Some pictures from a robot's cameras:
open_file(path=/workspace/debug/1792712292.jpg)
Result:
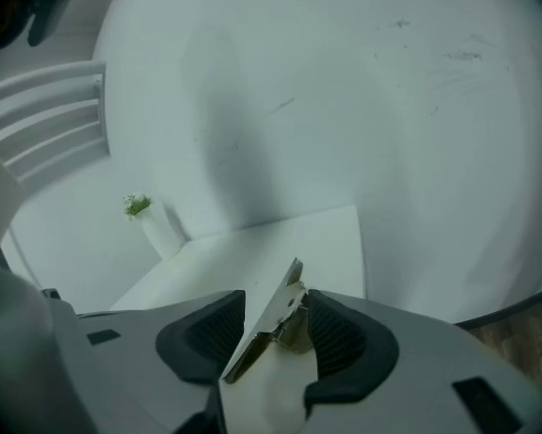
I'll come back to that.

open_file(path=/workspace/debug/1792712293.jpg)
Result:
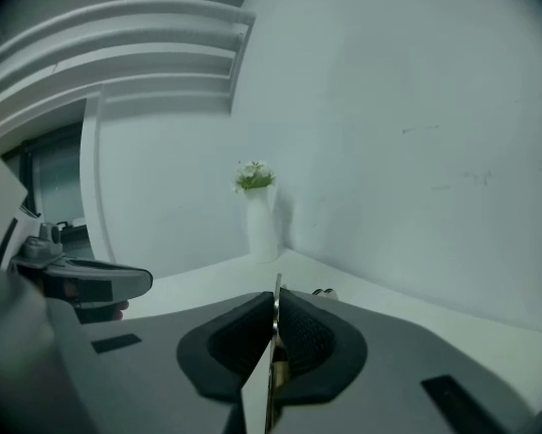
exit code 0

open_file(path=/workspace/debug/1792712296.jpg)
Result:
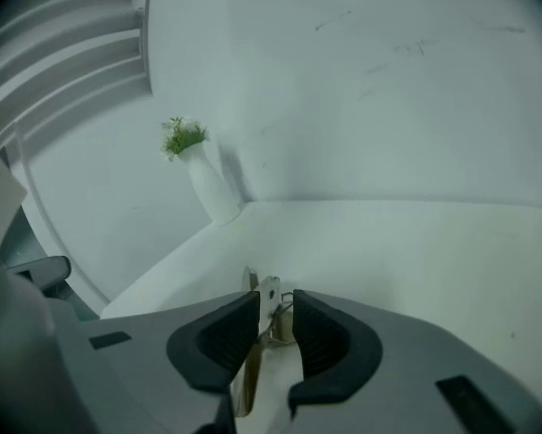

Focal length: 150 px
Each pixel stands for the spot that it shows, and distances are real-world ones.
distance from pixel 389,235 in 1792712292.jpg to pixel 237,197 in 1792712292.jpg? Straight line: 47.5 centimeters.
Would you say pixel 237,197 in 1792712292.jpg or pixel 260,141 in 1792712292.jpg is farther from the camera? pixel 237,197 in 1792712292.jpg
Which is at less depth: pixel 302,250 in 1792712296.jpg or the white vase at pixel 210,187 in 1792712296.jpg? Pixel 302,250 in 1792712296.jpg is closer.
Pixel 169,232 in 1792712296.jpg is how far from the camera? Pixel 169,232 in 1792712296.jpg sits about 72.0 centimeters away.
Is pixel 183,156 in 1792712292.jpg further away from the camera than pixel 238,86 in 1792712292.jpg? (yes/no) Yes.
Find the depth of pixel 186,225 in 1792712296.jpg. Roughly 73.1 centimeters from the viewpoint.
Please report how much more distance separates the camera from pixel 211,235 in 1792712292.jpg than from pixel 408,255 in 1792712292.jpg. It's 32.2 centimeters deeper.
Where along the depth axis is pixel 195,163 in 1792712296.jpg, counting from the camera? It's roughly 36.8 centimeters from the lens.
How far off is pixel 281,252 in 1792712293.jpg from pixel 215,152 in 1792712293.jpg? 80.1 centimeters or so.
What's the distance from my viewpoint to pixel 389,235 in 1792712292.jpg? Its depth is about 34.8 centimeters.
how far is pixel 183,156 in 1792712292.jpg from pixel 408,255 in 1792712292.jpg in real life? Straight line: 82.0 centimeters.
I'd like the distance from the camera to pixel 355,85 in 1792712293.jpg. Around 23.2 centimeters.
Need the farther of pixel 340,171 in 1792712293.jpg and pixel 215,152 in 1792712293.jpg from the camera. Pixel 215,152 in 1792712293.jpg is further.
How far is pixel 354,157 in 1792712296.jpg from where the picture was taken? Approximately 23.5 centimeters.
